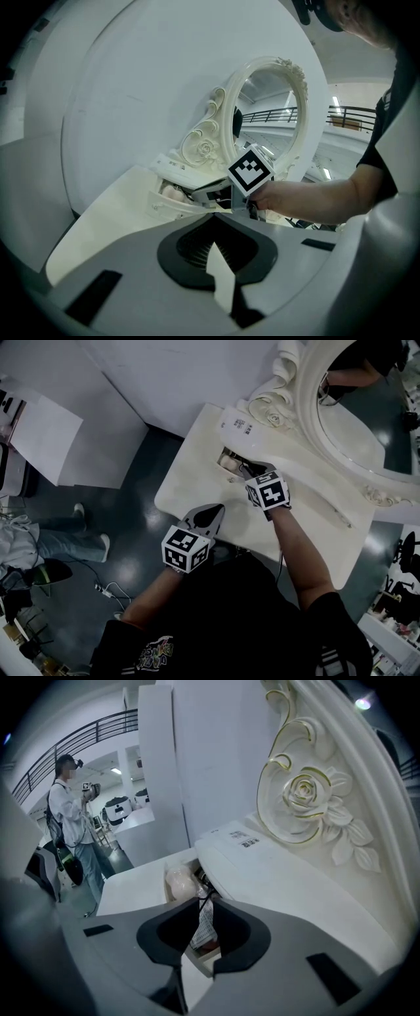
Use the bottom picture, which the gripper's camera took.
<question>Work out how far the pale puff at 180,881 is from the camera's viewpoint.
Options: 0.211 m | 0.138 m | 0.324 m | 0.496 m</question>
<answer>0.138 m</answer>
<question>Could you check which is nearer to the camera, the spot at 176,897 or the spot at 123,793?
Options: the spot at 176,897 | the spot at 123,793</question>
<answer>the spot at 176,897</answer>
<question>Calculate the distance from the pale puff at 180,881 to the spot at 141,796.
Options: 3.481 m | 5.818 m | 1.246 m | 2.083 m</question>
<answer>2.083 m</answer>
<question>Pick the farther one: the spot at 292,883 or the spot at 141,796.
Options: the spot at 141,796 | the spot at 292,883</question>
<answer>the spot at 141,796</answer>
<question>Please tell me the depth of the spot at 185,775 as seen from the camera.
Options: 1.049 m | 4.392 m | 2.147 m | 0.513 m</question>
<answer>0.513 m</answer>
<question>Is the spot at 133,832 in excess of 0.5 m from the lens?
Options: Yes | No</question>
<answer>Yes</answer>
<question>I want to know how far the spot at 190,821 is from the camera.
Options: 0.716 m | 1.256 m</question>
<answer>0.716 m</answer>
